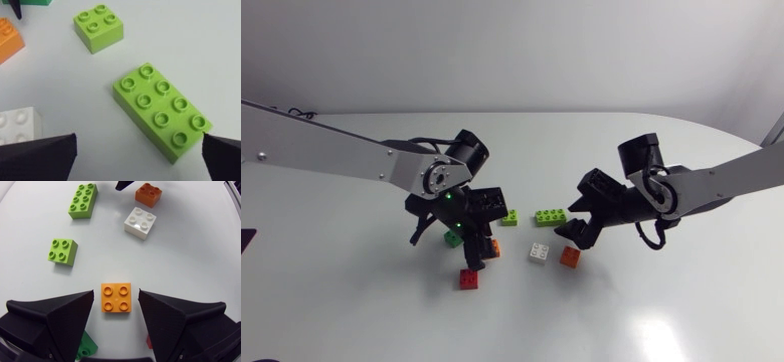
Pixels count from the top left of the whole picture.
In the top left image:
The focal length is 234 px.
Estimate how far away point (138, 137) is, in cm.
15.3
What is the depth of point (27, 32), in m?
0.20
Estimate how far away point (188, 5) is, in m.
0.23
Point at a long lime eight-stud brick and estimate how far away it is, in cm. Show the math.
Location: (162, 110)
Edges: (127, 73), (193, 146)
Span in the image = sqrt((193 - 127)^2 + (146 - 73)^2) = 98 px
True span: about 6.3 cm
Distance = focal length * true span / span in the image = 234 * 6.3 / 98 = 15.0 cm
